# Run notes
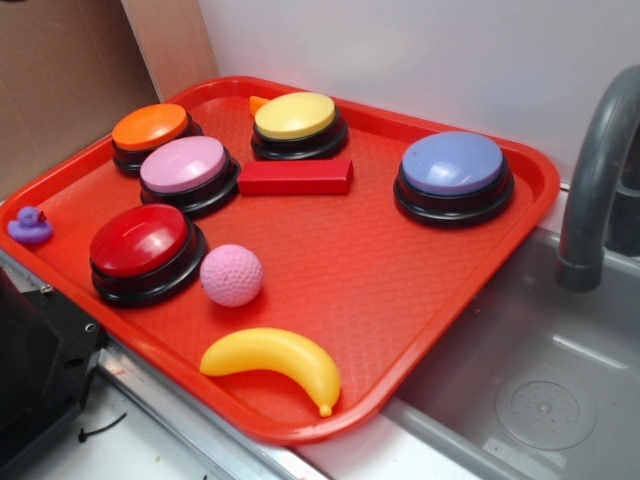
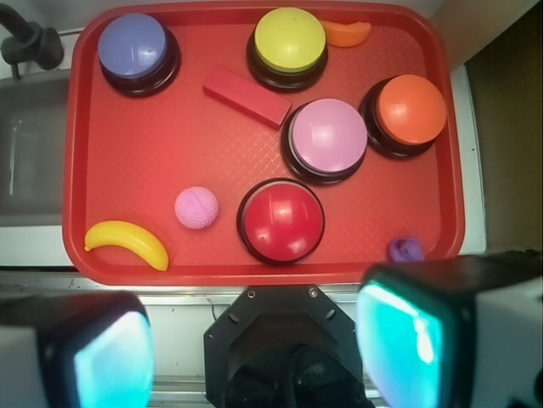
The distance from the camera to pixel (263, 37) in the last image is 10.3 in.
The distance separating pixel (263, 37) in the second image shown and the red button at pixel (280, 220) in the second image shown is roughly 6.9 in.
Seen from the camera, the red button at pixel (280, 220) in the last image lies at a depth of 9.7 in.
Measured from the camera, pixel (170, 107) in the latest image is 11.3 in away.
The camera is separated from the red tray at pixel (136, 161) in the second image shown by 11.1 in.
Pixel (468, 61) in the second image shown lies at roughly 11.8 in from the camera.
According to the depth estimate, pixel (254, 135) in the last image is 11.2 in from the camera.
